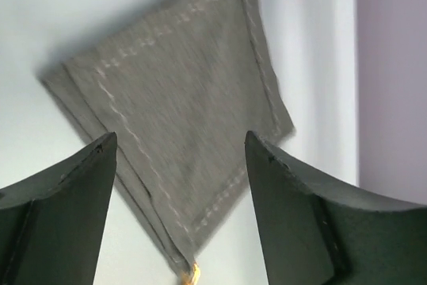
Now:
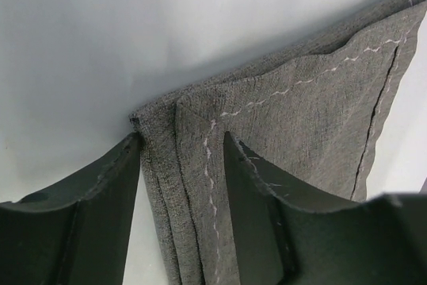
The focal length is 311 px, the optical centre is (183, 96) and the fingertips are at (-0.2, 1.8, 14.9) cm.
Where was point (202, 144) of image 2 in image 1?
[102, 90]
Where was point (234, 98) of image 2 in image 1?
[108, 53]
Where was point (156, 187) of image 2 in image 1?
[75, 122]
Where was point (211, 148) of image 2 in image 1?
[112, 93]
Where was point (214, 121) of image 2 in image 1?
[102, 72]
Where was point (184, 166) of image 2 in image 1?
[92, 106]
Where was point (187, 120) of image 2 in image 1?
[80, 74]
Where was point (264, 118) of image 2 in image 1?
[146, 65]
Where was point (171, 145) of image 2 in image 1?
[76, 93]
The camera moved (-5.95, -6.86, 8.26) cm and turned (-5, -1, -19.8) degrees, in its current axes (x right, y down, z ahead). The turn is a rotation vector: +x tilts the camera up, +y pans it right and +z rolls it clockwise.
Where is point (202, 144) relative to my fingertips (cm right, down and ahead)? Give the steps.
In image 1: (102, 90)
Lens distortion: small
With the camera's turn undone = (102, 90) rotated by (5, 1, 19.8) degrees = (118, 37)
Disparity in y = 37 − 144 = -107 px
Pixels from centre = 37 − 96 = -59 px
Depth = (focal length × move down − pixels from centre × move ahead) ÷ disparity = (311 × (-6.86) − (-59) × 8.26) ÷ (-107) = (-2133.46 − (-487.34)) ÷ (-107) = -1646.12 ÷ (-107) = 15.4 cm
Right of the camera = (x − centre x) × depth ÷ focal length = (202 − 183) × 15.4 ÷ 311 = 0.9 cm
Down from the camera = (y − centre y) × depth ÷ focal length = (144 − 96) × 15.4 ÷ 311 = 2.4 cm
Offset = (right, down, depth) − fingertips = (0.9, 2.4, 15.4) − (-0.2, 1.8, 14.9) = (1.1, 0.6, 0.5) cm
Between the fingers? yes
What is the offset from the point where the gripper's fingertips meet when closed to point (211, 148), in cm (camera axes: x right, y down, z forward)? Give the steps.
In image 1: (112, 93)
Lens distortion: small
With the camera's turn undone = (112, 93) rotated by (5, 1, 19.8) degrees = (127, 43)
Disparity in y = 43 − 148 = -105 px
Pixels from centre = 43 − 96 = -53 px
Depth = (focal length × move down − pixels from centre × move ahead) ÷ disparity = (311 × (-6.86) − (-53) × 8.26) ÷ (-105) = (-2133.46 − (-437.78)) ÷ (-105) = -1695.68 ÷ (-105) = 16.1 cm
Right of the camera = (x − centre x) × depth ÷ focal length = (211 − 183) × 16.1 ÷ 311 = 1.4 cm
Down from the camera = (y − centre y) × depth ÷ focal length = (148 − 96) × 16.1 ÷ 311 = 2.7 cm
Offset = (right, down, depth) − fingertips = (1.4, 2.7, 16.1) − (-0.2, 1.8, 14.9) = (1.6, 0.9, 1.2) cm
Between the fingers? maybe
